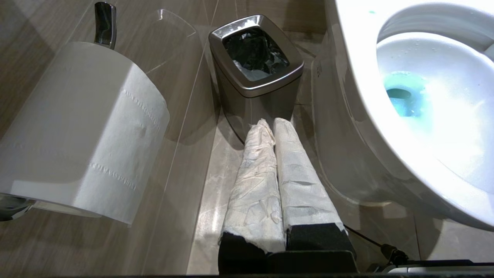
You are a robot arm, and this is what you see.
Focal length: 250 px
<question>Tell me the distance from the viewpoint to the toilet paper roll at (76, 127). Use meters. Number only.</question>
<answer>0.142</answer>
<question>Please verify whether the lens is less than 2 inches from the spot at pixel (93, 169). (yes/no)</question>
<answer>no</answer>
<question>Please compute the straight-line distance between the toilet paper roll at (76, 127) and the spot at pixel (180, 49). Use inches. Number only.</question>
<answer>14.5</answer>
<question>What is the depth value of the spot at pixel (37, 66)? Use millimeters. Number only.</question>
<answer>193</answer>
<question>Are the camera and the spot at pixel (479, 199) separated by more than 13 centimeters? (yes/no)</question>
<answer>yes</answer>
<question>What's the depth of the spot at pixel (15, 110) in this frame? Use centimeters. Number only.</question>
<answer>18.1</answer>
